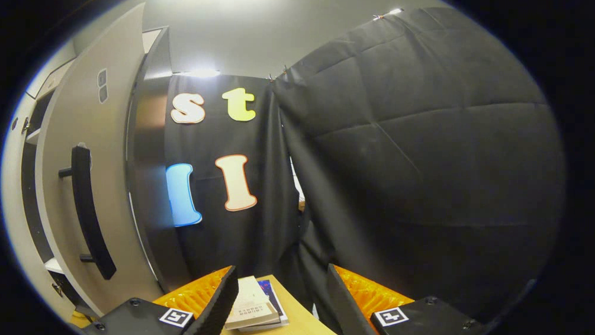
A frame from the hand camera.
[INFO] estimated 3D distance, the spot at (257, 80) to the spot at (428, 186) (inches): 49.9
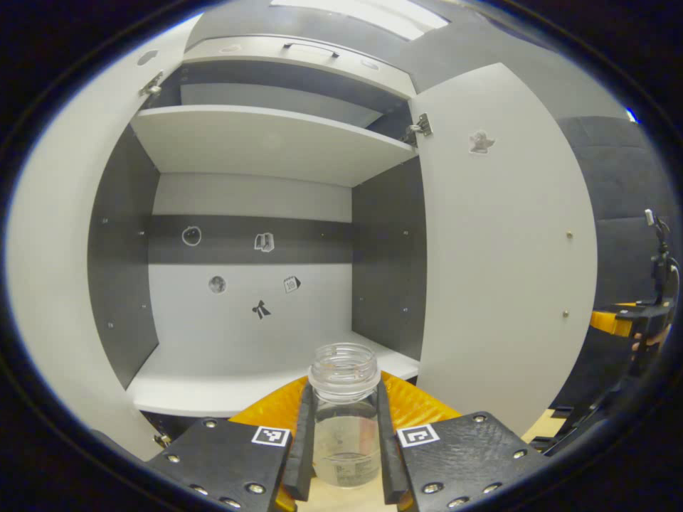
[INFO] estimated 3D distance, the cabinet at (247, 284) to the spot at (396, 302) (inches): 13.2
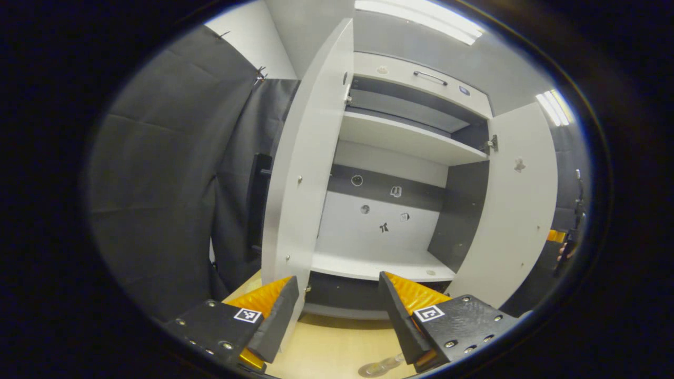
[INFO] estimated 3D distance, the spot at (261, 150) to the spot at (468, 193) (inches): 41.0
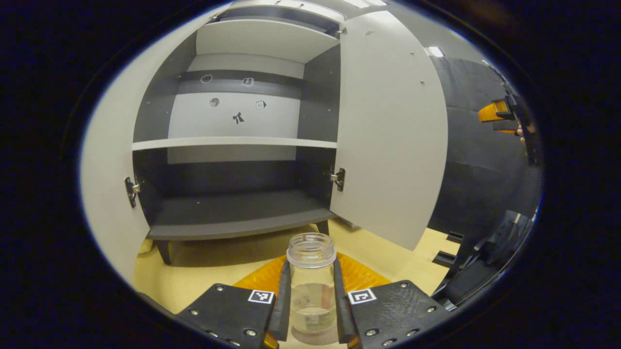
[INFO] estimated 3D distance, the spot at (307, 162) to the spot at (208, 128) (inches): 15.6
